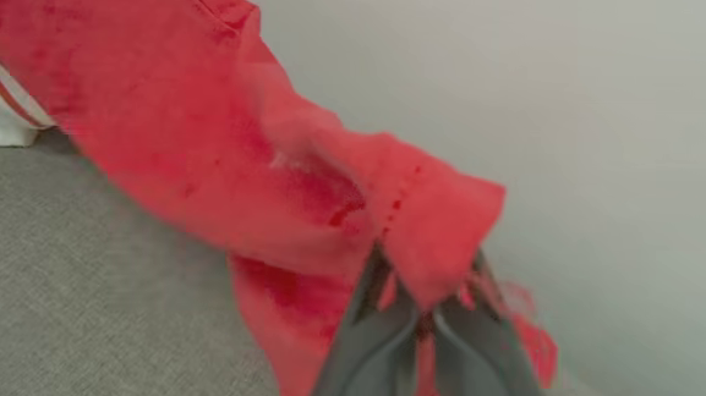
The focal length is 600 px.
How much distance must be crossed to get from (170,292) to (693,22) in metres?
0.273

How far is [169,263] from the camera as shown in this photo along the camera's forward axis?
0.271m

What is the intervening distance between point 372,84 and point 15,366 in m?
0.262

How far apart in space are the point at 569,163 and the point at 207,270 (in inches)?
8.70

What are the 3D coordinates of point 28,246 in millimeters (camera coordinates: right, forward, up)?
(-133, 259, -20)

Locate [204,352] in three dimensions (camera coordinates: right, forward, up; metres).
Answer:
(-0.059, 0.245, -0.061)

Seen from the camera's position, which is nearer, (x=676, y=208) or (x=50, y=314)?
(x=50, y=314)

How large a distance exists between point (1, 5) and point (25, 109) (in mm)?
69

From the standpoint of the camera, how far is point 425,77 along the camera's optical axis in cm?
37.5

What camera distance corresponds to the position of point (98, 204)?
283 mm

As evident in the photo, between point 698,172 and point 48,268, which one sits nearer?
point 48,268

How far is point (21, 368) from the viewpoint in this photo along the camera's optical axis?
225mm

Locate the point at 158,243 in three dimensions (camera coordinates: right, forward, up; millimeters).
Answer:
(-87, 277, -20)

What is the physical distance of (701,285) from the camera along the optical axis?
356 mm

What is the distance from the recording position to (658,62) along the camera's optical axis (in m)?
0.292

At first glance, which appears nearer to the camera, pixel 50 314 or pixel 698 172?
pixel 50 314

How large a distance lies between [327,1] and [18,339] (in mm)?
257

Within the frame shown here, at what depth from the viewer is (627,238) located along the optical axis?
0.365 meters

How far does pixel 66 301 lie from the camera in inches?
9.68

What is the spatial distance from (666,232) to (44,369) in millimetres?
330

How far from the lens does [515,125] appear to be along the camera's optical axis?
1.183ft
